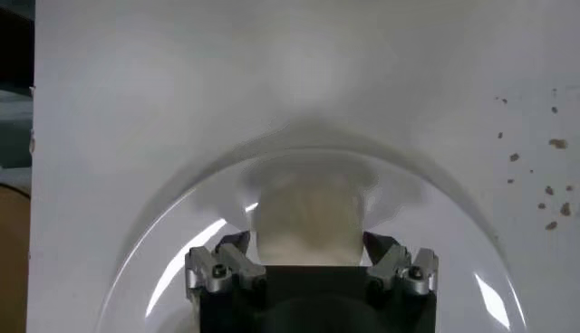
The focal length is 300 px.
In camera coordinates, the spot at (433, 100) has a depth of 10 inches.
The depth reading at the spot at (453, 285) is 9 inches.
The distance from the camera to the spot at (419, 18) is 10 inches.
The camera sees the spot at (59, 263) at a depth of 10 inches.
